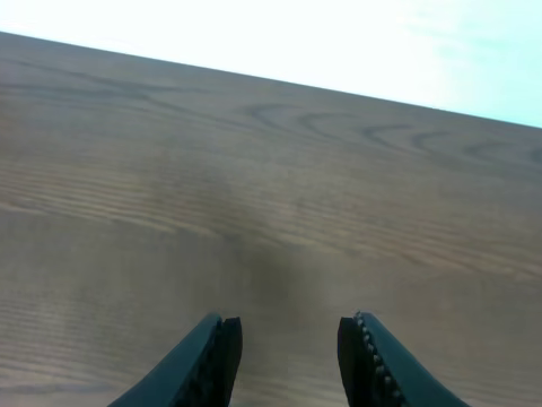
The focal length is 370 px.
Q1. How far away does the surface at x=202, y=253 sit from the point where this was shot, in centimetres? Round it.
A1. 46cm

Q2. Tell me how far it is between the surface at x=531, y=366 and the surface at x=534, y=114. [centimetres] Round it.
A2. 49cm

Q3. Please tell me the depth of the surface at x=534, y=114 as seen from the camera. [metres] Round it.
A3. 0.68m

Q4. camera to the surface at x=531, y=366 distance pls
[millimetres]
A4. 419mm

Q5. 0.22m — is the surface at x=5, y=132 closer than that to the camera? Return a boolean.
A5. False

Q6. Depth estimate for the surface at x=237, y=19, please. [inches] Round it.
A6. 24in

